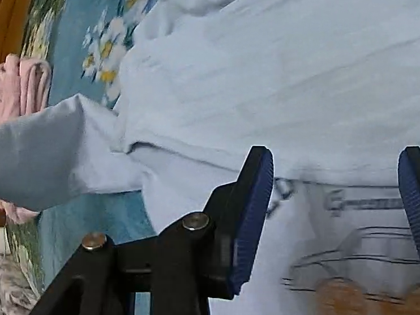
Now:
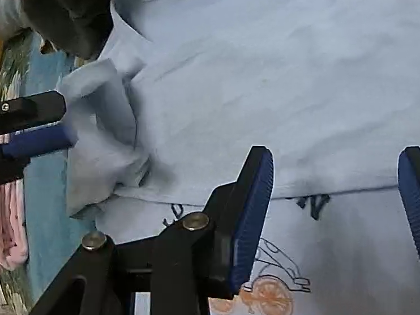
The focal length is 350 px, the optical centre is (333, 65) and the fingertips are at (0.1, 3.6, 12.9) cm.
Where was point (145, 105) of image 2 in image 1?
[247, 41]
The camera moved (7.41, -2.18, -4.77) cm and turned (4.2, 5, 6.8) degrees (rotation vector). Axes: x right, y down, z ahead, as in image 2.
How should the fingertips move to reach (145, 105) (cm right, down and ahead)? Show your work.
In image 1: (247, 41)
Lens distortion: too large to triangulate
Estimated depth ≈ 22.6 cm
Right of the camera ≈ -13.7 cm
Down from the camera ≈ 2.9 cm
Offset = (right, down, depth) - fingertips = (-13.7, 2.9, 22.6) - (0.1, 3.6, 12.9) = (-13.8, -0.7, 9.7) cm
Between the fingers? no
